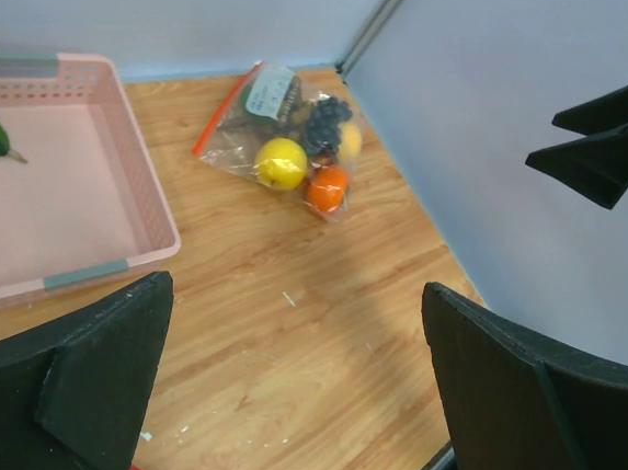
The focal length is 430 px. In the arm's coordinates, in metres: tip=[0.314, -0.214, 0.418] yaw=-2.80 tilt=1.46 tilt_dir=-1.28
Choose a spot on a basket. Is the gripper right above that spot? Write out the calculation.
Basket: pixel (155, 202)
Going straight down, the gripper lands at: (133, 431)
Error right in the image ≈ -0.037 m (as if seen from straight overhead; perspective puts the point's pixel right of the landing spot)
Error up in the image ≈ 0.248 m
Image right, in the arm's axes = (cos(yaw), sin(yaw)) = (cos(-2.80), sin(-2.80)) = (-0.942, -0.335)
Image up, in the arm's axes = (-sin(yaw), cos(yaw)) = (0.335, -0.942)
Move = error right · image right + error up · image up = -0.037 · (-0.942, -0.335) + 0.248 · (0.335, -0.942) = (0.118, -0.221) m
Target = tip + move = (0.314, -0.214) + (0.118, -0.221) = (0.432, -0.435) m
Length of the move = √(0.118² + (-0.221)²) = 0.251 m
Lined up (within 0.02 m)? 0.251 ≥ 0.02, so no
